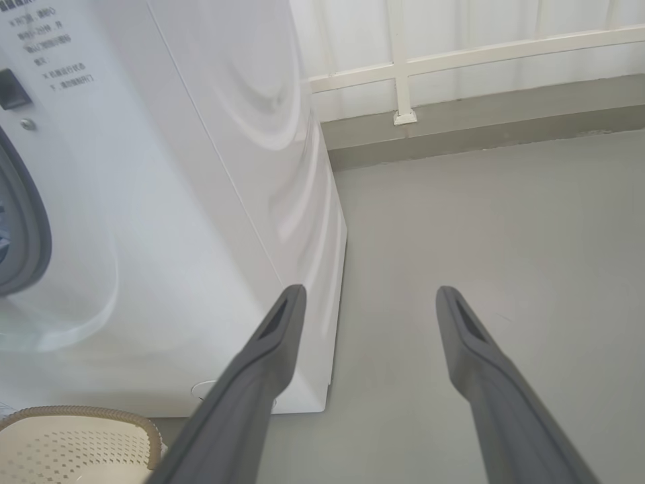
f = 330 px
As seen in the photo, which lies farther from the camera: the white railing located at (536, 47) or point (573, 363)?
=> white railing located at (536, 47)
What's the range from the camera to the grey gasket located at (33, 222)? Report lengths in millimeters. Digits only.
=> 281
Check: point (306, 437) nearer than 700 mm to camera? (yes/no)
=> yes
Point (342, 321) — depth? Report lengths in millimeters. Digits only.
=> 551
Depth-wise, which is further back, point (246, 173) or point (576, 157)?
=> point (576, 157)
